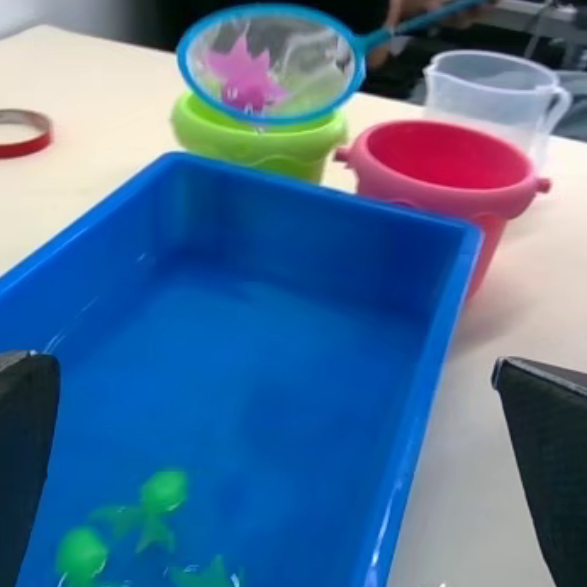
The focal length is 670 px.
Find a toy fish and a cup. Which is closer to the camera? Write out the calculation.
Toy fish: pixel (165, 489), depth ≈ 27.6 cm
Cup: pixel (526, 116), depth ≈ 52.2 cm
Compare the depths: 27.6 < 52.2
Closer to the camera: toy fish
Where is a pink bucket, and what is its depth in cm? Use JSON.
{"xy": [452, 170], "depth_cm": 46.5}
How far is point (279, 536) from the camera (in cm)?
26.5
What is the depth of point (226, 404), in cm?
32.8
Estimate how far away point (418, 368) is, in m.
0.262
